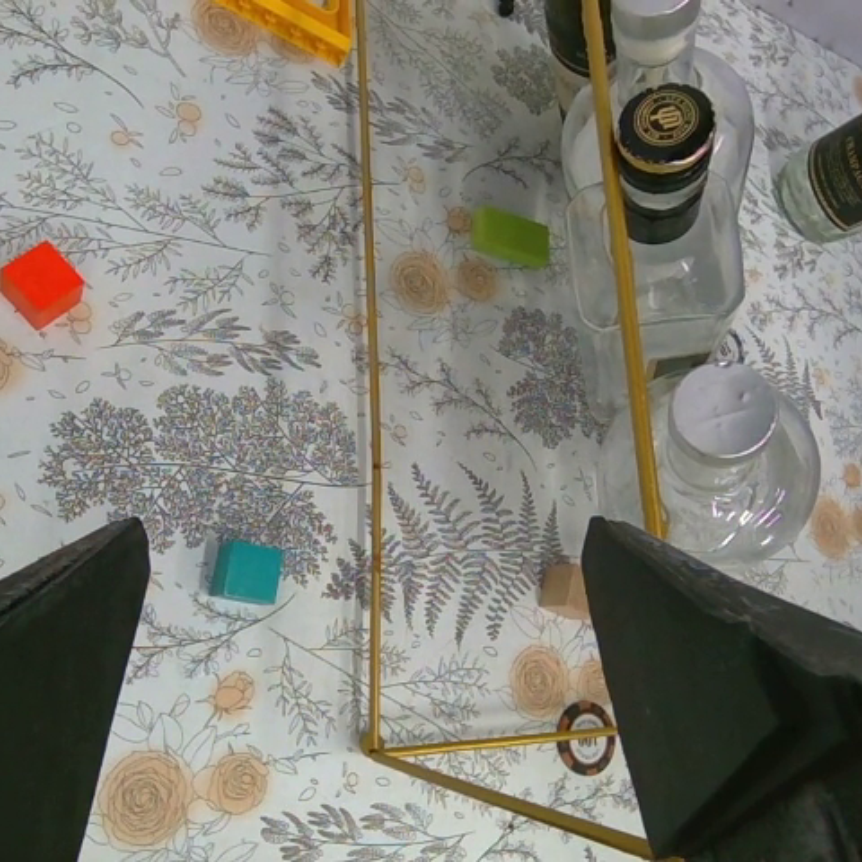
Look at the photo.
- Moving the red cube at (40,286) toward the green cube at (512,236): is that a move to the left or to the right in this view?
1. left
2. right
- 2.
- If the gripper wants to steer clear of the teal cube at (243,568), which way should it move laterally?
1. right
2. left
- 1.
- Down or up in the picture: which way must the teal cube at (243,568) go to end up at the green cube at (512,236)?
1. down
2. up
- 2.
